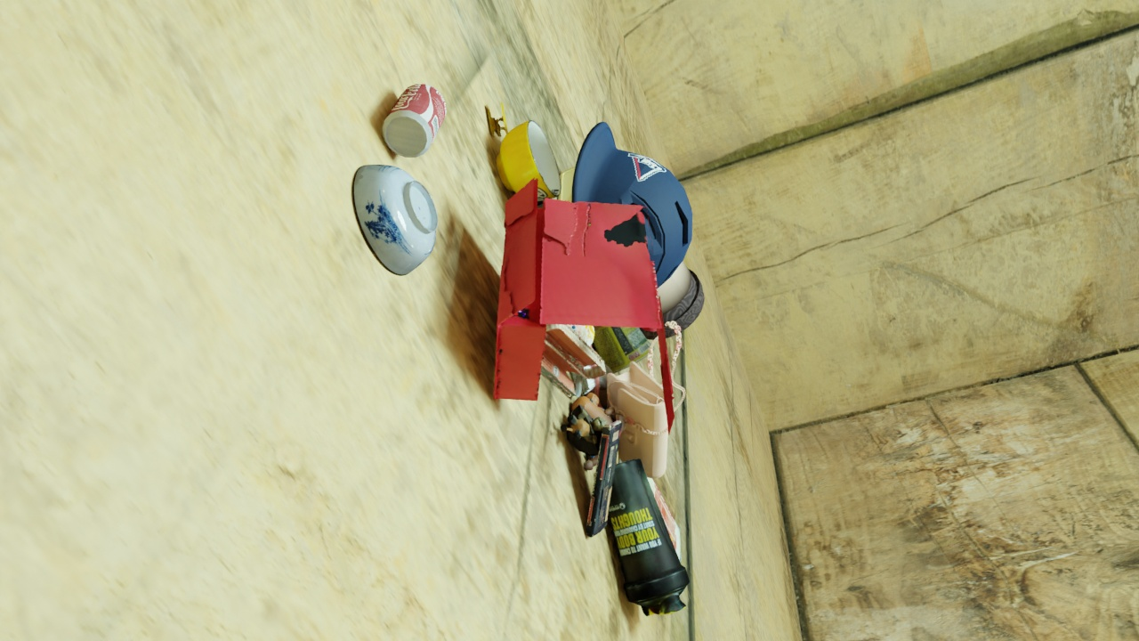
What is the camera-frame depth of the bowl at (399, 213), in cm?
81.0
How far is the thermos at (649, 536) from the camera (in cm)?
120.4
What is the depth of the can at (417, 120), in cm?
89.0
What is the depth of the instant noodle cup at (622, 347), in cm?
139.4
